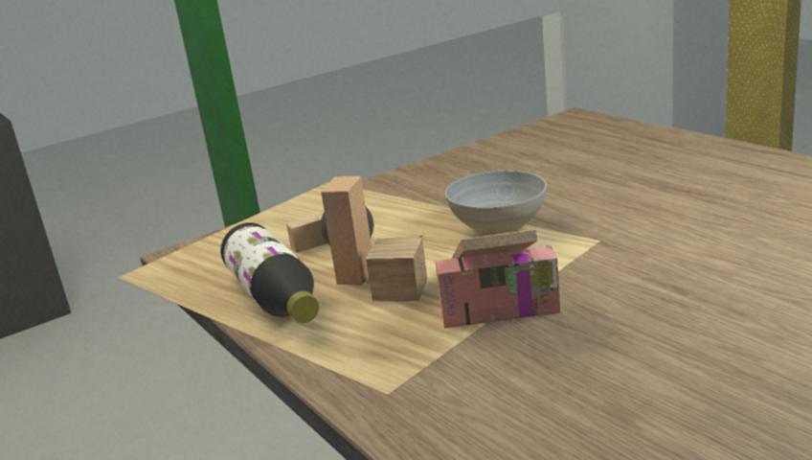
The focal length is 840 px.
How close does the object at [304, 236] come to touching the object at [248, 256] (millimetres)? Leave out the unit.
34
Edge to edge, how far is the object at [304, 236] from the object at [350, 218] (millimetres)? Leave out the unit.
84
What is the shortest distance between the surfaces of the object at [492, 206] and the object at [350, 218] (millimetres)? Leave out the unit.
109
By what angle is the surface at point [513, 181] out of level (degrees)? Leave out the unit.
72
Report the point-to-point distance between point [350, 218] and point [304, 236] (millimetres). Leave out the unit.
153
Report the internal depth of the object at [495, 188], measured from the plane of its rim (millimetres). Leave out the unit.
50
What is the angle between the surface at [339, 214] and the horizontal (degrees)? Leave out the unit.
90
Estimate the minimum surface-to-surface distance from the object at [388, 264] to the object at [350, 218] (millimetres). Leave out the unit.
20
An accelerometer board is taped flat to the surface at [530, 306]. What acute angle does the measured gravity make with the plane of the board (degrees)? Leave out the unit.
0
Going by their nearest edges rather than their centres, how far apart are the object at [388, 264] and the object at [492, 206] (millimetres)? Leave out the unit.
88
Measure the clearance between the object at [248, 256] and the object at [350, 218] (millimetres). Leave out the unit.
36
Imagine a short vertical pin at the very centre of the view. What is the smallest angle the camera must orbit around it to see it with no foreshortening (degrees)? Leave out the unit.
23
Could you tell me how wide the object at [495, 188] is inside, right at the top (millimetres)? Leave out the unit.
122
